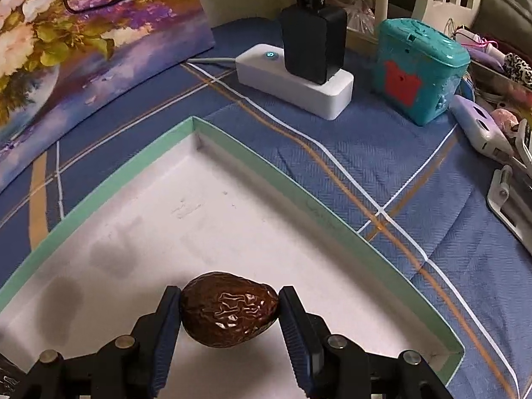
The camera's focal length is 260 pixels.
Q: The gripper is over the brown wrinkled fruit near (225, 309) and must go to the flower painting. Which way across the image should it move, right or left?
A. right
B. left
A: B
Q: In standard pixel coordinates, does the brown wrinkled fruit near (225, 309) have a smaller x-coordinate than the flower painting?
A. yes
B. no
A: B
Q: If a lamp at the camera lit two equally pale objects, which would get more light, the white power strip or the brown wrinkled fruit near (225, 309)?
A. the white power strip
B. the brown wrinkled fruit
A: B
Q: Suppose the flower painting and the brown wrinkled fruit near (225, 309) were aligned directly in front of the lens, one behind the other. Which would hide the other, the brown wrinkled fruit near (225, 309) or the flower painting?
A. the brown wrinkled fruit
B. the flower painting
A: A
